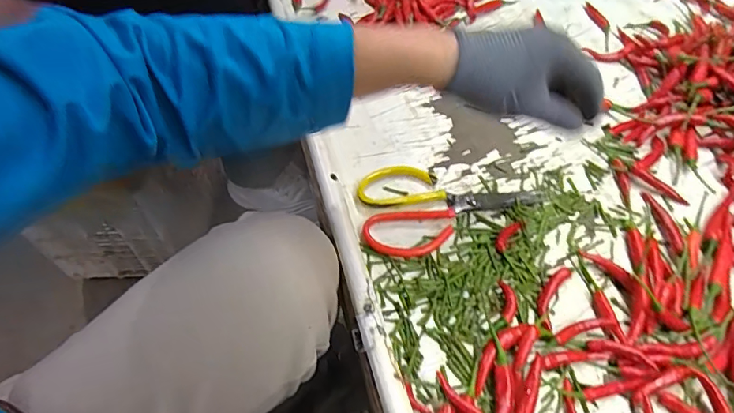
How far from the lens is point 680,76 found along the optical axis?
52.0 centimetres

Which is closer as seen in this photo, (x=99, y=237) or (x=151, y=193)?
(x=151, y=193)

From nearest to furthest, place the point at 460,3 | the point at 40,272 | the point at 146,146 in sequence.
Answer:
the point at 146,146 < the point at 460,3 < the point at 40,272

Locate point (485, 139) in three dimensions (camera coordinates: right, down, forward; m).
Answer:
(0.126, -0.071, 0.504)

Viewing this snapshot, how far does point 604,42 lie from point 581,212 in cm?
28.4

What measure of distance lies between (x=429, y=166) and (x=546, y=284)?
16.1 centimetres

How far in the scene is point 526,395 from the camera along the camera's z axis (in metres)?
0.336

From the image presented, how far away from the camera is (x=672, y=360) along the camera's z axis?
0.362 metres

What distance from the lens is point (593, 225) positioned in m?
0.444

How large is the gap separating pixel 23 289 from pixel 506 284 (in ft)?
4.368

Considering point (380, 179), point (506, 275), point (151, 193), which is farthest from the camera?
point (151, 193)

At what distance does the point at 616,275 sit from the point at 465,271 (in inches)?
5.02

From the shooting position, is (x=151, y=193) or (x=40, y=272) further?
(x=40, y=272)

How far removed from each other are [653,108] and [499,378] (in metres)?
0.366

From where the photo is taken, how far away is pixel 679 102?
0.520m

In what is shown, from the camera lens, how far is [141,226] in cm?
105.8

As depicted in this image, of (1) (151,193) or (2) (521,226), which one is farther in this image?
(1) (151,193)

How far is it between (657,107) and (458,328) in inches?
13.89

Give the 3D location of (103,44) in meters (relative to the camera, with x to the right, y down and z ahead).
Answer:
(-0.156, -0.096, 0.274)

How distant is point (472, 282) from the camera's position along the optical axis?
0.403m

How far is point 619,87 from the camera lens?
1.834 ft

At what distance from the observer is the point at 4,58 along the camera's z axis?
228 mm

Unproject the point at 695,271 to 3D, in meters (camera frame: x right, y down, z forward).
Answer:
(0.280, 0.055, 0.410)
